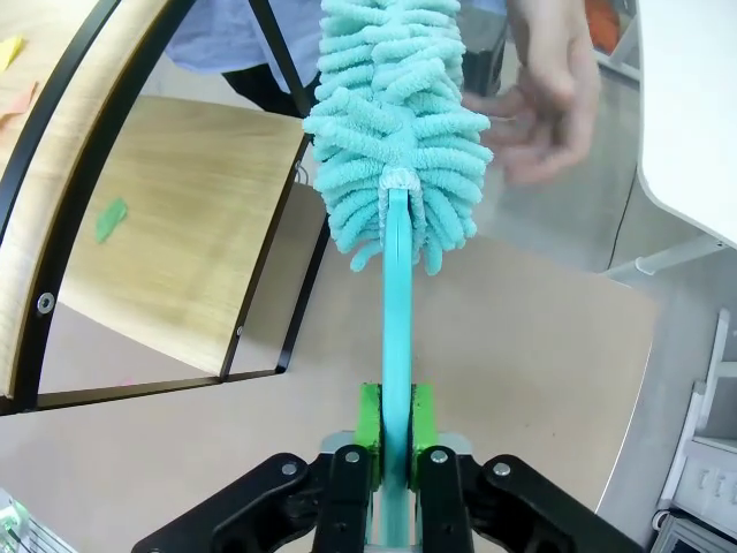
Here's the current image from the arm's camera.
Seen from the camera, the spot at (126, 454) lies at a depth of 47.3 centimetres.
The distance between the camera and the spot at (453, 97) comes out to 13.5 centimetres.
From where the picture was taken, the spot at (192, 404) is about 46.0 centimetres away.
